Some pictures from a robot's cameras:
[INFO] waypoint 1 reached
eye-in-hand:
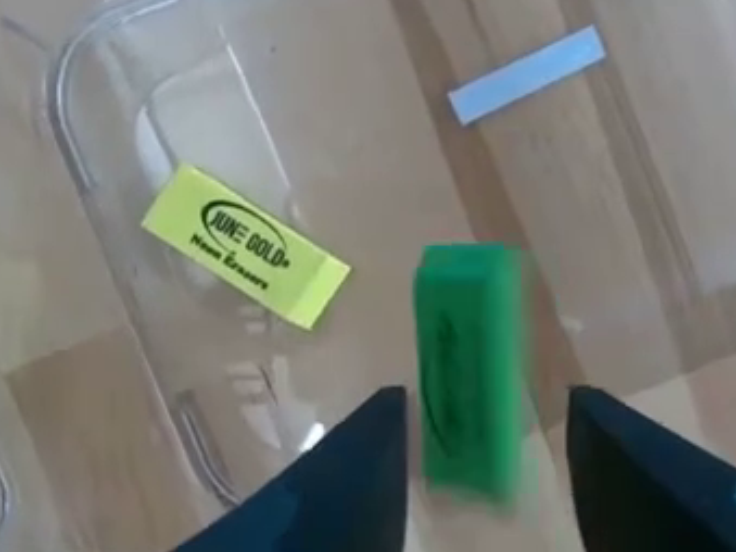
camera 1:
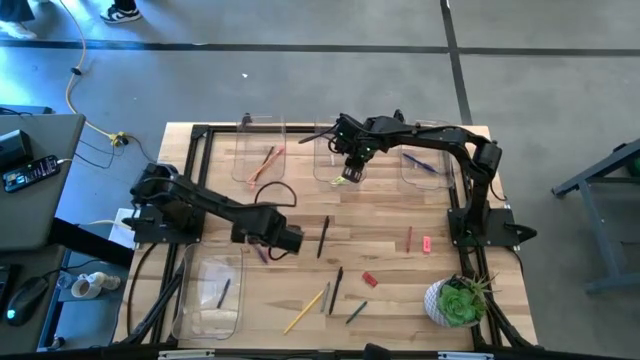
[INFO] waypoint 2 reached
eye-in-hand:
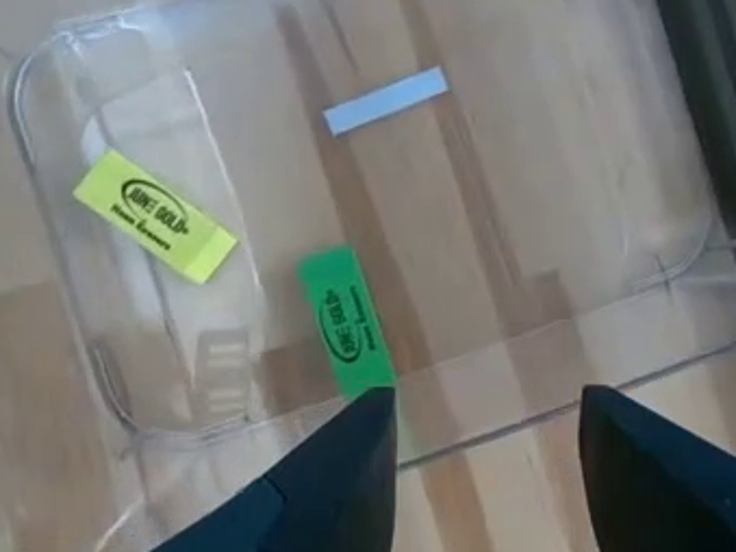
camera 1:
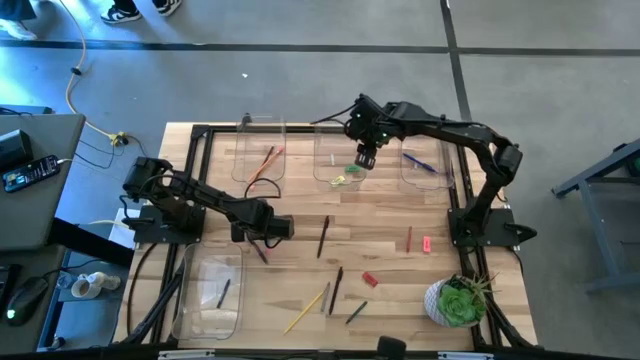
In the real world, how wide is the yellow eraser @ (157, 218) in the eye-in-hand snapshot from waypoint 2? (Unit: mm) 20 mm.
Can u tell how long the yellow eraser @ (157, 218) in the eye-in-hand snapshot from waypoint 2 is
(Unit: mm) 52 mm.
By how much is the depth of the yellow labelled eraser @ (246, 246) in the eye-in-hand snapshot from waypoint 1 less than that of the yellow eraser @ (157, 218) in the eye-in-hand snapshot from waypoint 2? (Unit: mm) 49 mm.
